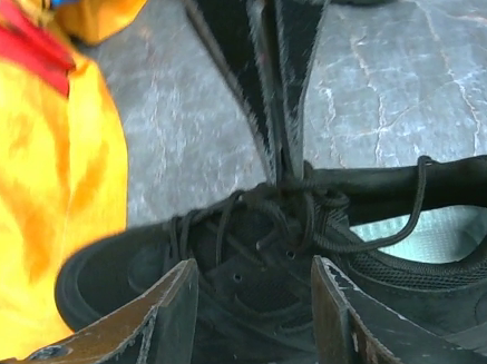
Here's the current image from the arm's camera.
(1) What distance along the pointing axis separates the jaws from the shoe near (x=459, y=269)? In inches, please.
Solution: 0.8 inches from the fingertips.
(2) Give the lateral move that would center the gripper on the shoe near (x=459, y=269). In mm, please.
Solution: 89 millimeters right to line up with the shoe near (x=459, y=269).
